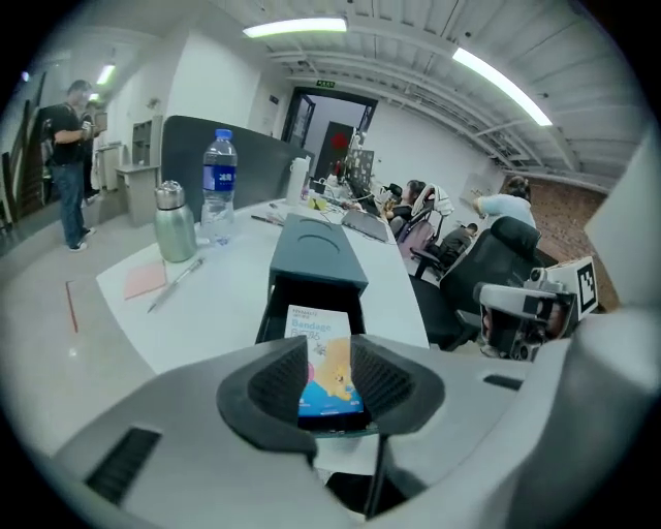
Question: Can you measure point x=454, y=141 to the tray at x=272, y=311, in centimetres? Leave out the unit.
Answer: 435.7

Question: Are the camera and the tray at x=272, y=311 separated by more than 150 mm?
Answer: Yes

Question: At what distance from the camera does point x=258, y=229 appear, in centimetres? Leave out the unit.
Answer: 41.1

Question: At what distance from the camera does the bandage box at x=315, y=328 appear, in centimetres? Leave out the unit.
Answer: 20.0

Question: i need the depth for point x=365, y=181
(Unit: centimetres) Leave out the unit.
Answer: 103.1

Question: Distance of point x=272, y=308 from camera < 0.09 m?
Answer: No

